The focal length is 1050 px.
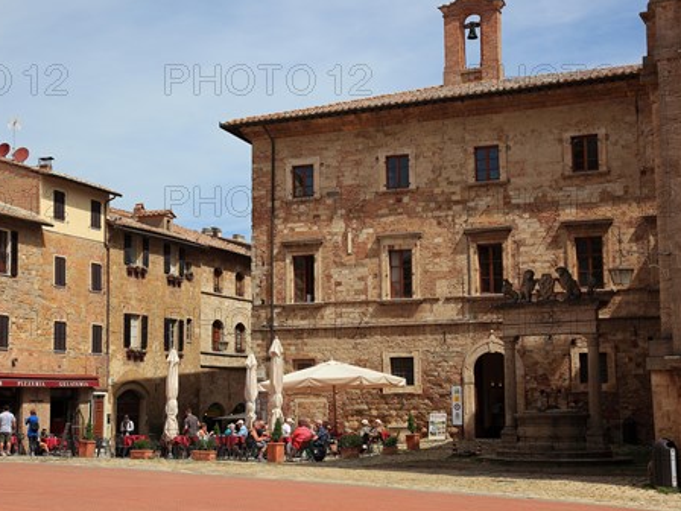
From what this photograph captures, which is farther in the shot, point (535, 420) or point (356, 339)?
point (356, 339)

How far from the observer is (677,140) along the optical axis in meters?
18.1

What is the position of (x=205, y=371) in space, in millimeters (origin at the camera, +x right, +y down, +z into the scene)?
(-5892, 5093, 45861)

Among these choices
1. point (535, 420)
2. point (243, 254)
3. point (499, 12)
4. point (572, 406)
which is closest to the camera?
point (535, 420)

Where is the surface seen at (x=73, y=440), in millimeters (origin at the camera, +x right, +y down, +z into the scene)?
(-7335, 5079, 28723)

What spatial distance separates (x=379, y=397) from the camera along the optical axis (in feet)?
106

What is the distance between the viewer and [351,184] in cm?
3315

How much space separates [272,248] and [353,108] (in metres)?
5.17

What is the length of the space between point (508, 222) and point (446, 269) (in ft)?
7.64

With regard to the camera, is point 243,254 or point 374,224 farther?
point 243,254

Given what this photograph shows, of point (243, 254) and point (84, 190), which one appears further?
point (243, 254)

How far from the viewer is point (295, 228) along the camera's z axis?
33.6m

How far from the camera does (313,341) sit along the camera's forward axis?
108 ft

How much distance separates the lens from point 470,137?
32.0 metres

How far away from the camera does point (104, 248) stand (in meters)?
40.6

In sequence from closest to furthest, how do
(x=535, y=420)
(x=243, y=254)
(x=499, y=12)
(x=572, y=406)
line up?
(x=535, y=420) → (x=572, y=406) → (x=499, y=12) → (x=243, y=254)

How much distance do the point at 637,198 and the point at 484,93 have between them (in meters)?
5.37

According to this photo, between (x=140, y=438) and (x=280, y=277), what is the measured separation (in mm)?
8900

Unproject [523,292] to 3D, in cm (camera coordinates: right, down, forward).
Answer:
(429, 87, 2473)

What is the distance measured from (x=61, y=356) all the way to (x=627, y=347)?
2014cm

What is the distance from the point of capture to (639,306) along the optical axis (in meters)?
29.3

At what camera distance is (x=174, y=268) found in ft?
146

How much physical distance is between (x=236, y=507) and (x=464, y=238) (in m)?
19.4
